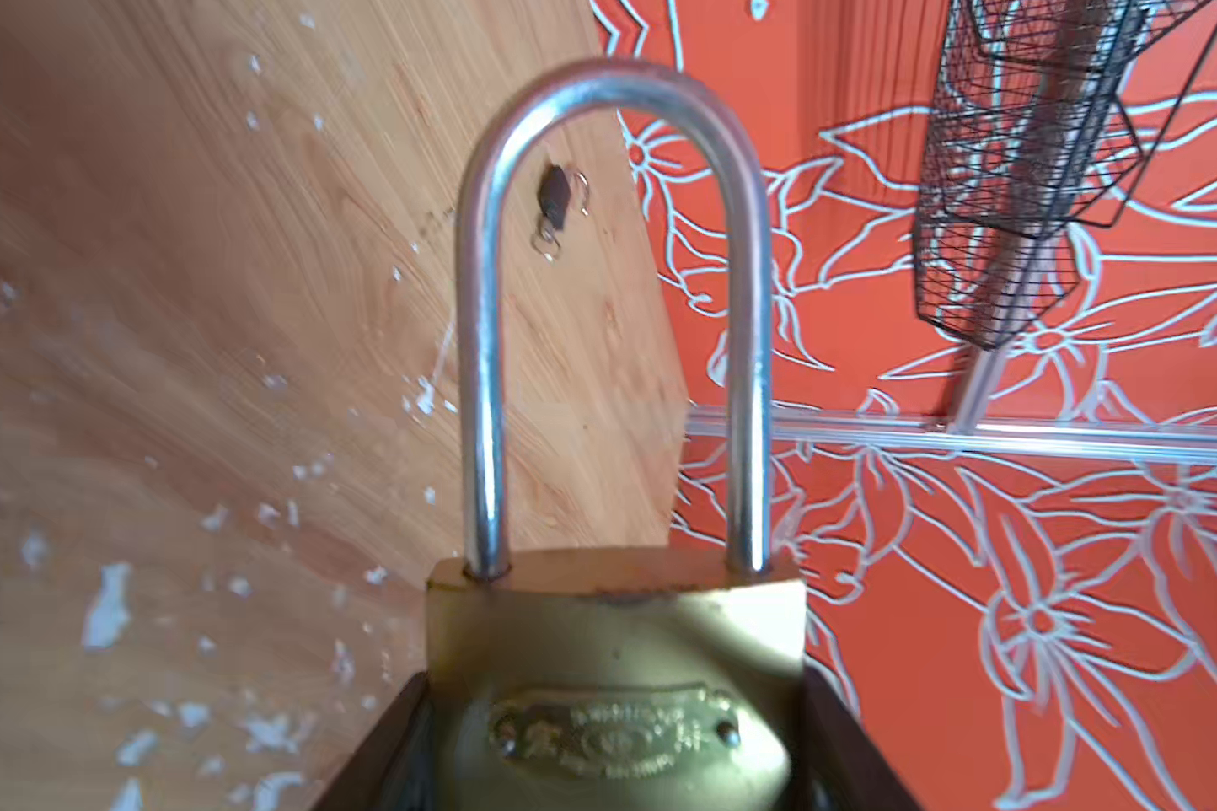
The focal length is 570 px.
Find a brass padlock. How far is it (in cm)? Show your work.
Pixel: (616, 667)
Edge pixels: (463, 477), (769, 477)
Size in pixels = 769 - 463 = 306 px
Real size ≈ 4.5 cm
Depth = focal length * real size / size in pixels = 570 * 4.5 / 306 = 8.4 cm
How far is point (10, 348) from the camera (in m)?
0.131
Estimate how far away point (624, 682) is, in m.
0.083
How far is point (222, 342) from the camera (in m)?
0.178
